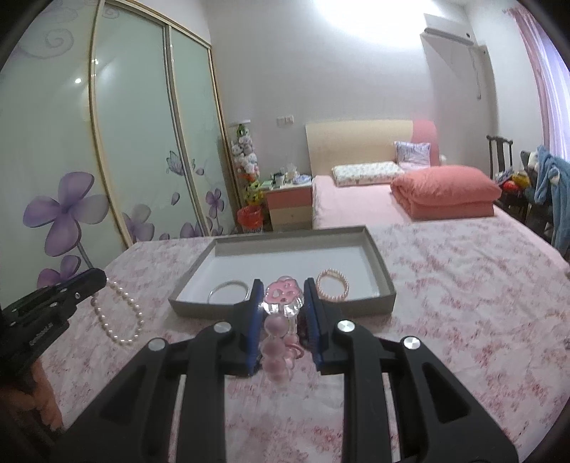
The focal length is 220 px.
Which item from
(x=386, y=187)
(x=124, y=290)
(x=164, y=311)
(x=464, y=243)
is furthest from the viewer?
(x=386, y=187)

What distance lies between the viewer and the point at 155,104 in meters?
1.133

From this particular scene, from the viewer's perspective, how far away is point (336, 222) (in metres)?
1.243

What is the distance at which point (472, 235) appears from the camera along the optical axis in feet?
1.166

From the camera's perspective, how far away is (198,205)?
1.679 meters

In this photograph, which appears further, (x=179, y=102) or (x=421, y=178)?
(x=179, y=102)

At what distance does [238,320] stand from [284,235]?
368 mm

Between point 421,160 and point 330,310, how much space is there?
7.754 feet

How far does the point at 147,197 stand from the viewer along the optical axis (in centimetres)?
113.3

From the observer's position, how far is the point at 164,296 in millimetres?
353

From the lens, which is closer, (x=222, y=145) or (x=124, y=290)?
(x=124, y=290)

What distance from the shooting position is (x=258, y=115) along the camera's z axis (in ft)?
6.895

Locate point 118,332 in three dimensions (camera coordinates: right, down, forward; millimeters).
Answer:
(-285, 173, 266)

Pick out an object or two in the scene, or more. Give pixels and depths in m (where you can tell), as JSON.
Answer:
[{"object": "small pink pearl bracelet", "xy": [333, 283]}, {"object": "pink bead bracelet", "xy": [279, 352]}, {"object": "grey tray", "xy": [381, 263], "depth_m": 0.311}, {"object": "silver bangle", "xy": [228, 290]}, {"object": "pink flower charm", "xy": [284, 290], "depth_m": 0.130}]

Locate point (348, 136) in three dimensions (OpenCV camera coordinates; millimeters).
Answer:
(659, -972, 2018)

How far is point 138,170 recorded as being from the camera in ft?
3.446

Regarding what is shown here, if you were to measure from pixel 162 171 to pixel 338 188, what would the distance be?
1.380 metres

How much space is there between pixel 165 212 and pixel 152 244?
81.4 centimetres
